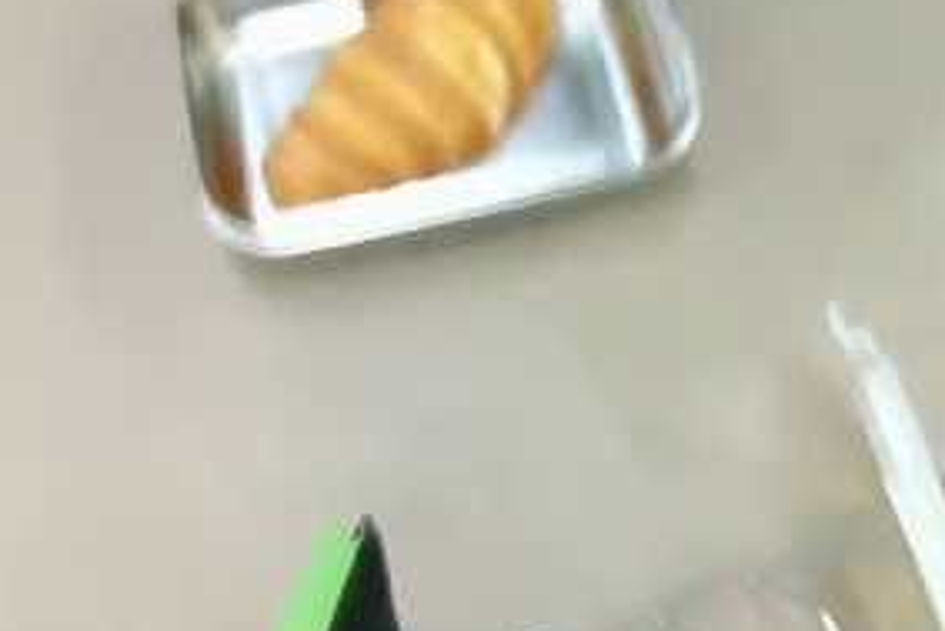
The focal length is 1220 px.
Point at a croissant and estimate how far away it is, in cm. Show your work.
Pixel: (425, 88)
Endpoints: (297, 108), (552, 40)
Size in pixels = √((552 - 297)² + (108 - 40)²) = 264 px
Real size ≈ 10.4 cm
Distance = focal length × real size / size in pixels = 1220 × 10.4 / 264 = 48.1 cm
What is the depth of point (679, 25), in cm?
51.1
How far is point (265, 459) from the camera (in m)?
0.422
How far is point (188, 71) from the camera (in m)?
0.442
